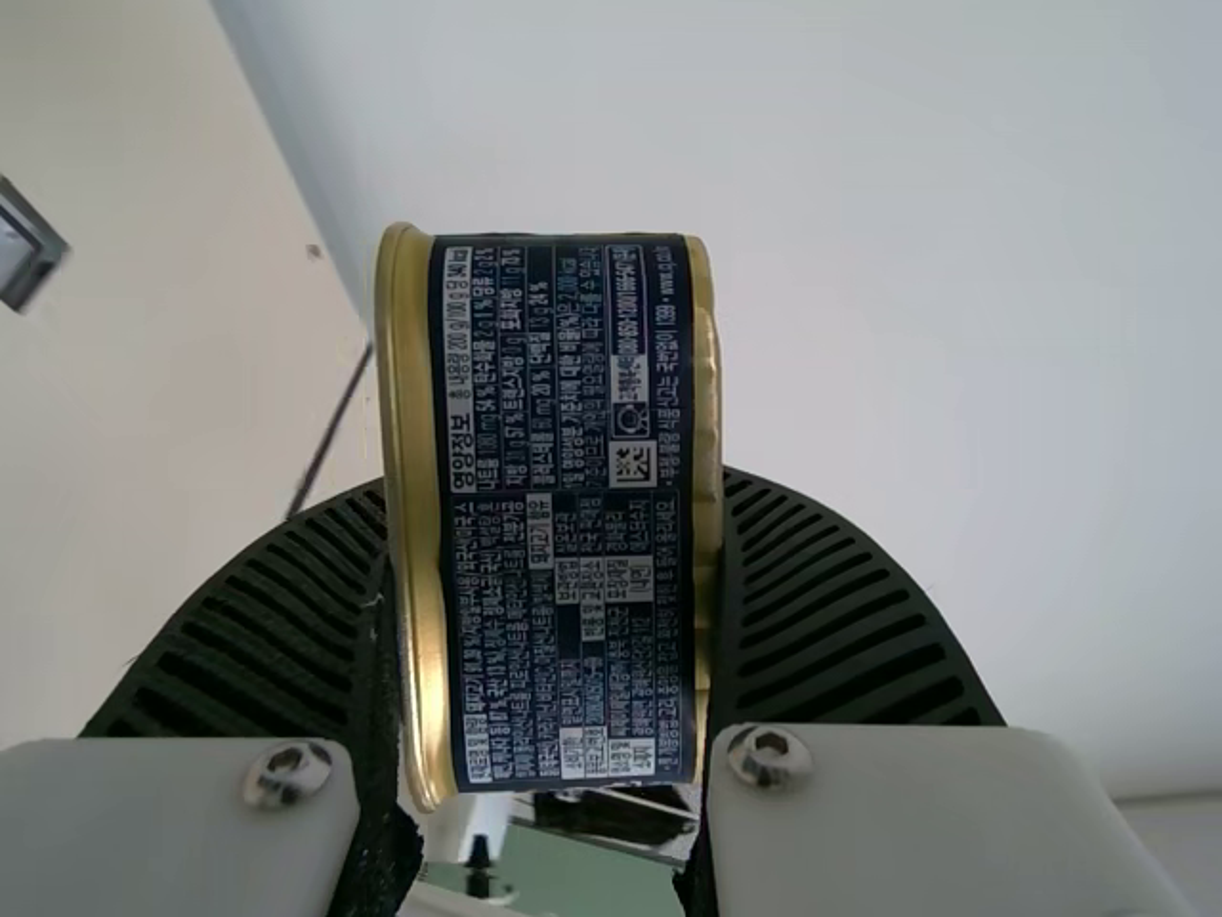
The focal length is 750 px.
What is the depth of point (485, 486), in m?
0.10
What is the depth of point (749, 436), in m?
0.87
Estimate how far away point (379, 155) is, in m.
0.65
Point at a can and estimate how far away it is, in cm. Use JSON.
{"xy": [548, 381], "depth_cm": 10.1}
